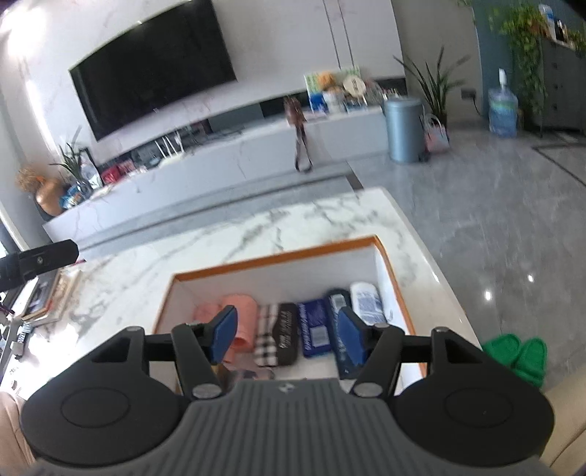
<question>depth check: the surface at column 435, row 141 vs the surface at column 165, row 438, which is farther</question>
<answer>surface at column 435, row 141</answer>
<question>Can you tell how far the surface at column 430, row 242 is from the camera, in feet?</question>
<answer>3.4</answer>
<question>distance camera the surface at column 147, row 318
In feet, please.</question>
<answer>1.6</answer>
